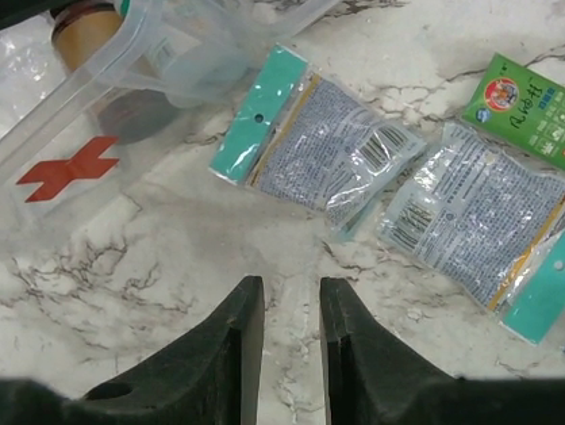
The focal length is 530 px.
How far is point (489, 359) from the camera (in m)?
0.277
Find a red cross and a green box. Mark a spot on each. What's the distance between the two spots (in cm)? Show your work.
Red cross: pixel (57, 175), depth ~ 25.9 cm
Green box: pixel (552, 123), depth ~ 23.9 cm
Difference in the image plane ~ 23.4 cm
Depth difference = 25.9 - 23.9 = 2.0 cm
Total distance = sqrt(difference in the image plane**2 + depth difference**2) = sqrt(23.4**2 + 2.0**2) = 23.5 cm
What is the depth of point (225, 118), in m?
0.308
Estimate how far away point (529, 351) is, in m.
0.271
